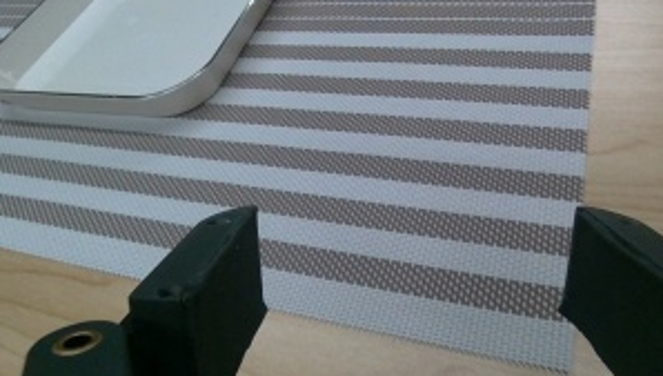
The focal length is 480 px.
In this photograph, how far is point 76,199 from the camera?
22.5 centimetres

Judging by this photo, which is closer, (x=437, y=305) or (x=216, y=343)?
(x=216, y=343)

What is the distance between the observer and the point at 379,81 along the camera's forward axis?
0.725 feet

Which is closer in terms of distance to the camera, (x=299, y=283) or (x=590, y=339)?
(x=590, y=339)

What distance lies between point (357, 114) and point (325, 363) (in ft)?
0.35

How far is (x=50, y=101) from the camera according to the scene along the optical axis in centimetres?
25.4

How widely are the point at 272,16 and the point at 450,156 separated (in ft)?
0.48

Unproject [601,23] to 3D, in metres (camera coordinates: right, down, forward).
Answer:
(0.121, -0.074, 0.208)

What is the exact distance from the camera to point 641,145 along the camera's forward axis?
0.544 feet

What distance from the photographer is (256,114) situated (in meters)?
0.23

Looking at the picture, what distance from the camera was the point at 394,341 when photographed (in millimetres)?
147

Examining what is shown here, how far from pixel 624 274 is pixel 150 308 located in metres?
0.08

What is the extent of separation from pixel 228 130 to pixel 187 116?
27 millimetres

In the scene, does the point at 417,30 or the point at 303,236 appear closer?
the point at 303,236

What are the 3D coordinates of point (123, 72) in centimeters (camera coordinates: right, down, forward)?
(-11.4, -6.3, 27.9)

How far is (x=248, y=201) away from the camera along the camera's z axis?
197 millimetres

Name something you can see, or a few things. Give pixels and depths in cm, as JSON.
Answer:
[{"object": "dish", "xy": [143, 25], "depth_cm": 30.5}]

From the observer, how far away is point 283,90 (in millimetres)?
234
